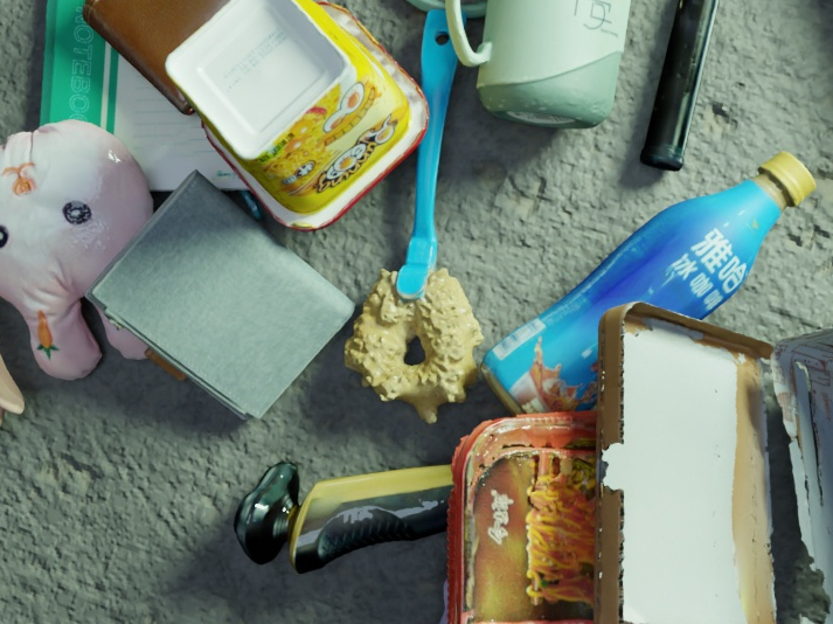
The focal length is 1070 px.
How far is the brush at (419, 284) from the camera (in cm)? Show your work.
Edges: (442, 11), (354, 370)
Physical span across the view ≈ 22.5 cm
Apparent span = √((442 - 354)² + (370 - 11)²) = 370 px
Distance = focal length × physical span / apparent span = 1070 × 22.5 / 370 = 65.1 cm
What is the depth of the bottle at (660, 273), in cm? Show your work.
Edges: (506, 406), (804, 167)
Physical span across the view ≈ 22.2 cm
Apparent span = √((804 - 506)² + (406 - 167)²) = 382 px
Distance = focal length × physical span / apparent span = 1070 × 22.2 / 382 = 62.2 cm
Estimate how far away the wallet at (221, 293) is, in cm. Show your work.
Edges: (137, 234), (301, 373)
Physical span across the view ≈ 13.0 cm
Apparent span = √((301 - 137)² + (373 - 234)²) = 215 px
Distance = focal length × physical span / apparent span = 1070 × 13.0 / 215 = 64.7 cm
